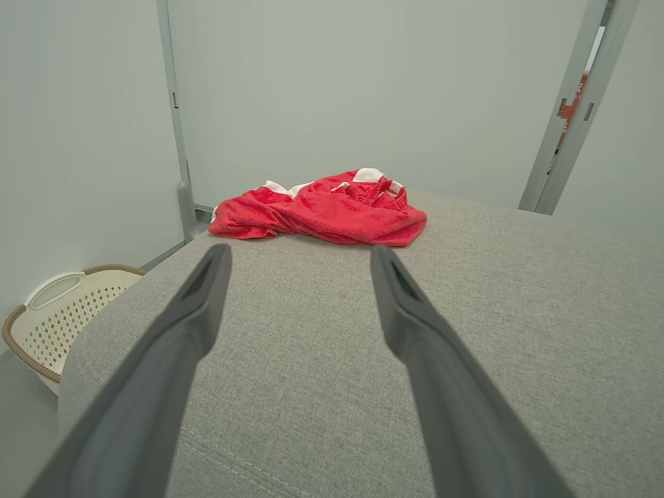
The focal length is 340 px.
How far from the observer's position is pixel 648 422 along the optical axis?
0.793ft

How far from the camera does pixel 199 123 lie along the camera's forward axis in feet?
3.26

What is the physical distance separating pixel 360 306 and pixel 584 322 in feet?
0.63

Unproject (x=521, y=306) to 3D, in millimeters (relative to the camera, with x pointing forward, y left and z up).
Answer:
(325, -170, -52)

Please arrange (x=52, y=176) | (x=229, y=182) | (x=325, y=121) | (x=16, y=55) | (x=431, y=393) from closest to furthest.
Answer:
(x=431, y=393) < (x=16, y=55) < (x=52, y=176) < (x=325, y=121) < (x=229, y=182)

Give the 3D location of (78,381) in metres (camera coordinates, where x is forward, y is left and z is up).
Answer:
(0.263, 0.217, -0.115)

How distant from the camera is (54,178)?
0.55m

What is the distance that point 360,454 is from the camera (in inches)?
8.68

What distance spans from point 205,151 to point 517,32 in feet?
2.81

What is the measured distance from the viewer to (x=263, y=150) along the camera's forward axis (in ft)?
3.19

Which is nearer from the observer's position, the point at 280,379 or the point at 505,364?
the point at 280,379

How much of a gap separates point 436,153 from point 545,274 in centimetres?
53.8

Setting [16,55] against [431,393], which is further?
[16,55]

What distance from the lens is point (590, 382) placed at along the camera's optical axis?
10.41 inches

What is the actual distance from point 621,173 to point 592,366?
67.2cm

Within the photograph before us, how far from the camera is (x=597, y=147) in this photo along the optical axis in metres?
0.74

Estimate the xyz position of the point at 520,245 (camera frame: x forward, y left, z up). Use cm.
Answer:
(41.9, -21.9, 0.5)

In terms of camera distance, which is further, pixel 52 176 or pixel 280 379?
pixel 52 176

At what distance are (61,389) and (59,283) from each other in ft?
1.48

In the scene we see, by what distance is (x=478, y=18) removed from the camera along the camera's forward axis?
0.69m

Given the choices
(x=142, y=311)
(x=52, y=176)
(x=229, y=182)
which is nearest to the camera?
(x=142, y=311)

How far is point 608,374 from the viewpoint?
270 mm

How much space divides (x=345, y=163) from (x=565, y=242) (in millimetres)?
586
